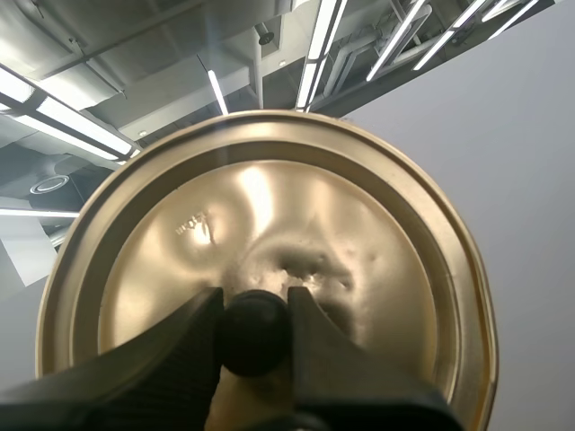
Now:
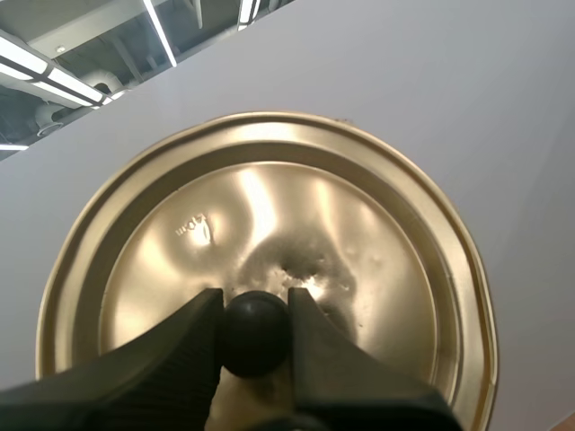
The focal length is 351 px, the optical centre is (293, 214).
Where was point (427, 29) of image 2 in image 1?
[484, 125]
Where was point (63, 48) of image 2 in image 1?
[145, 132]
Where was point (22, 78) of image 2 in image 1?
[109, 158]
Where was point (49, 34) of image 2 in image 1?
[136, 122]
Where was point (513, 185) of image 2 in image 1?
out of view
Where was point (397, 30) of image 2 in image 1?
[454, 127]
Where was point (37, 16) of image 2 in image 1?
[129, 109]
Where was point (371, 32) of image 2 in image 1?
[429, 129]
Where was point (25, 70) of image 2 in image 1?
[113, 151]
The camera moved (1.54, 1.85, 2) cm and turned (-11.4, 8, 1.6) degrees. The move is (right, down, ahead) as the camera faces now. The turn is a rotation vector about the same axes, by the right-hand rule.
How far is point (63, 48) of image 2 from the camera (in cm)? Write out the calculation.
In image 1: (145, 132)
Lens distortion: small
Corrected for the turn = (145, 132) rotated by (11.4, -8, -1.6) degrees = (66, 49)
Parallax in x = 66 - 63 = 3 px, too small to triangulate
Estimated depth ≈ 278.0 cm
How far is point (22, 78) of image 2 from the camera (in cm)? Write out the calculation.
In image 1: (109, 158)
Lens distortion: small
Corrected for the turn = (109, 158) rotated by (11.4, -8, -1.6) degrees = (25, 81)
Parallax in x = 25 - 22 = 3 px, too small to triangulate
Estimated depth ≈ 236.0 cm
